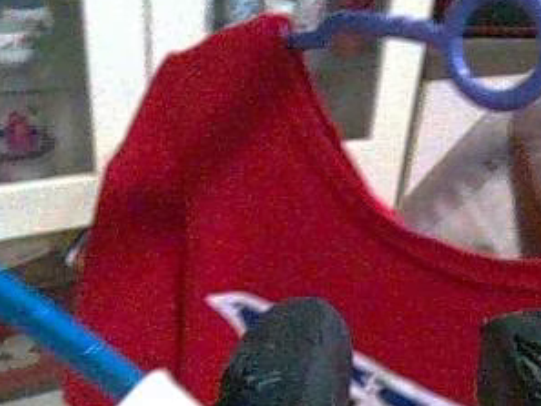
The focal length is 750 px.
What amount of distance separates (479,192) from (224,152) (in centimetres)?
20.5

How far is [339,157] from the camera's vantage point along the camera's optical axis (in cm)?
31.6

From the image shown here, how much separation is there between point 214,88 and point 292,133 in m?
0.044

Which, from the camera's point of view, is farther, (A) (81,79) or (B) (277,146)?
(A) (81,79)

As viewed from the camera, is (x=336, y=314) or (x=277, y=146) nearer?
(x=336, y=314)

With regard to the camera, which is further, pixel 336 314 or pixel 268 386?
pixel 336 314

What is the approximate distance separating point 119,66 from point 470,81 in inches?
23.24

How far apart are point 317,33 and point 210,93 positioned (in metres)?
0.069

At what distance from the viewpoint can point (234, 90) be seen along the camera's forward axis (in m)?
0.339

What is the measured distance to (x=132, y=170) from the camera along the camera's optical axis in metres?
0.388

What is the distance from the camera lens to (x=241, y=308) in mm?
365

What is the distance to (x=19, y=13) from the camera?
31.49 inches

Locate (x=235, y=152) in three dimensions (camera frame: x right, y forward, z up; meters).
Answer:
(-0.015, 0.348, 0.023)

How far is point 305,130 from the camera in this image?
0.324 m

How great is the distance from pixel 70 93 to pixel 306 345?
0.789m

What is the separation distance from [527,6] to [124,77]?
615 mm

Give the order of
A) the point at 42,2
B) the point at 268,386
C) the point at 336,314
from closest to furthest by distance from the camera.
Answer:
the point at 268,386
the point at 336,314
the point at 42,2

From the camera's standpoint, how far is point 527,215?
0.467 m

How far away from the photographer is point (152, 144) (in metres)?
0.378

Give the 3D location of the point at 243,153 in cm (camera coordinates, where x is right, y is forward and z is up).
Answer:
(-1.1, 34.6, 2.2)

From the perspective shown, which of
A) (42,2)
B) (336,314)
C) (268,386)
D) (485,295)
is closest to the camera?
(268,386)

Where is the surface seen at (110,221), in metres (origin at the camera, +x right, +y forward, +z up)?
(-0.083, 0.402, -0.010)

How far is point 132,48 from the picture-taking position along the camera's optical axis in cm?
79.2
